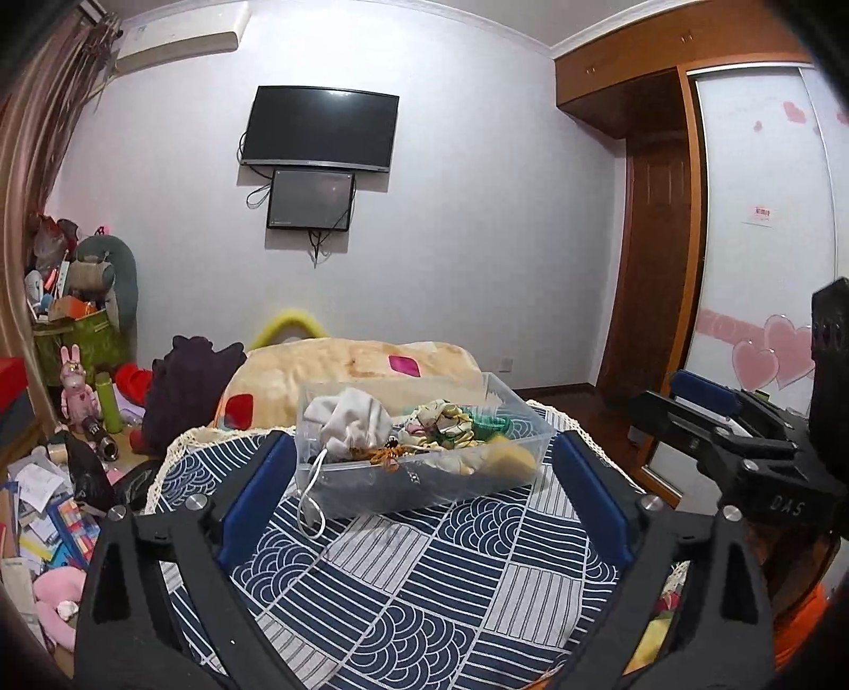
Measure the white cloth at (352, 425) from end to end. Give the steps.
Physical size ~ 5.6 cm
Edge pixels: (331, 396), (370, 448)
Size in pixels = sqrt((370 - 331)**2 + (448 - 396)**2) = 65 px
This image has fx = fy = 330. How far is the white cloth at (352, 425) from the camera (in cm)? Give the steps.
Distance from the camera = focal length * physical size / size in pixels = 330 * 5.6 / 65 = 28.4 cm
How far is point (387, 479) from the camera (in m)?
0.261
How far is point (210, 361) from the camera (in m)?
0.728
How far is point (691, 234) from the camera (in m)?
0.960
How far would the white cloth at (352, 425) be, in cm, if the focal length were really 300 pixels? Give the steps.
Distance from the camera = focal length * physical size / size in pixels = 300 * 5.6 / 65 = 25.8 cm
